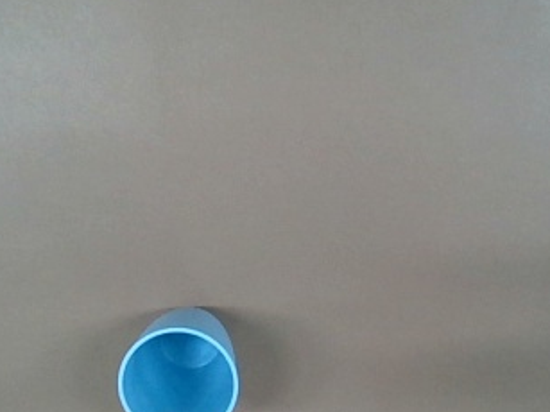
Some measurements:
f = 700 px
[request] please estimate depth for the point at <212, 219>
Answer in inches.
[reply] Its depth is about 21.2 in.
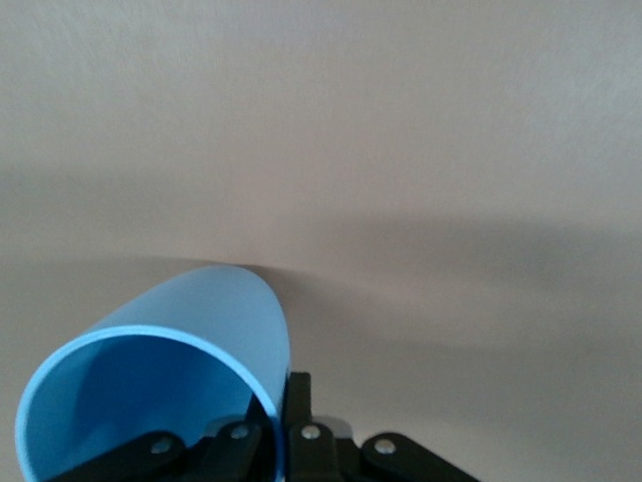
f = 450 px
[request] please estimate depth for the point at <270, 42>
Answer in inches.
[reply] Its depth is about 8.0 in.
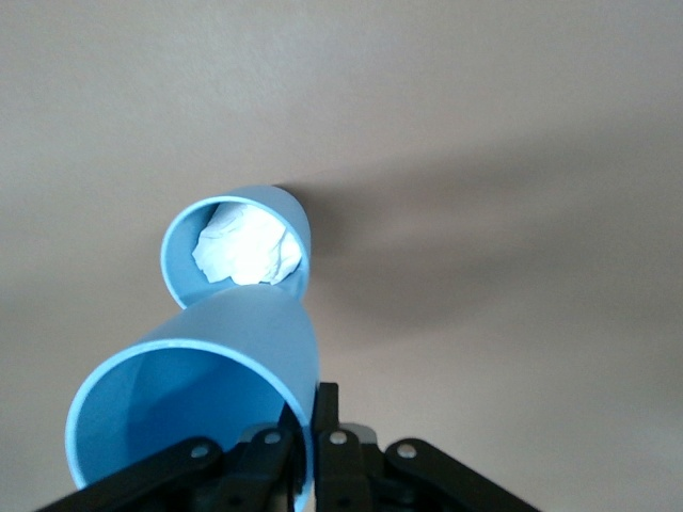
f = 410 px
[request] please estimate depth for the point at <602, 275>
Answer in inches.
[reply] Its depth is about 12.8 in.
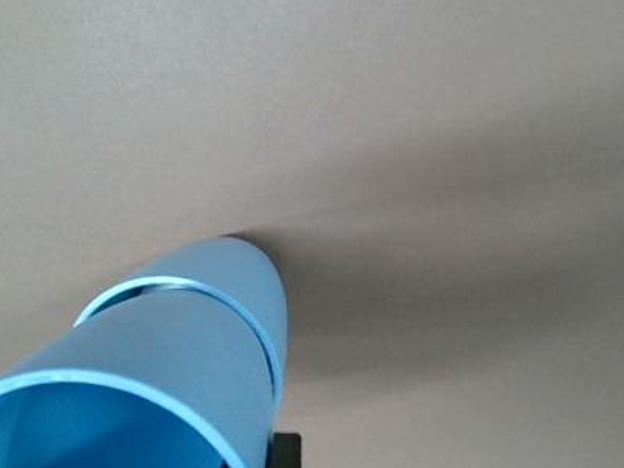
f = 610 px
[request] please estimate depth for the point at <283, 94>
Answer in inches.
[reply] Its depth is about 11.4 in.
